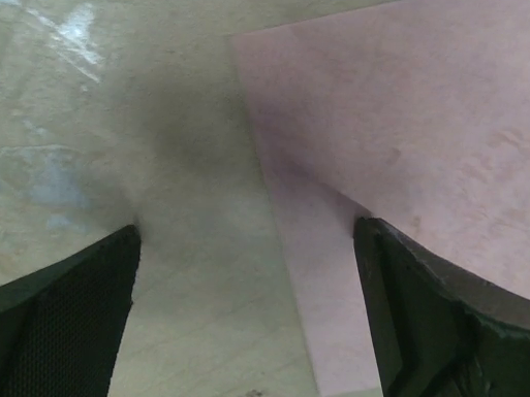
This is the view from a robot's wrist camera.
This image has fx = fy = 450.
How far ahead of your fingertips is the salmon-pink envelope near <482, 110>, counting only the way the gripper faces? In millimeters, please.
19 mm
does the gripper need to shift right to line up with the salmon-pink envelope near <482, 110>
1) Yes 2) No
1)
